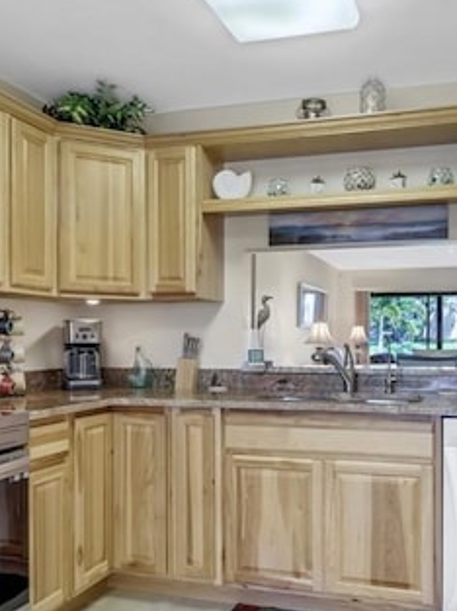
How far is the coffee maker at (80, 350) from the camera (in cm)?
326.4
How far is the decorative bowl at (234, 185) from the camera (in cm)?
313.5
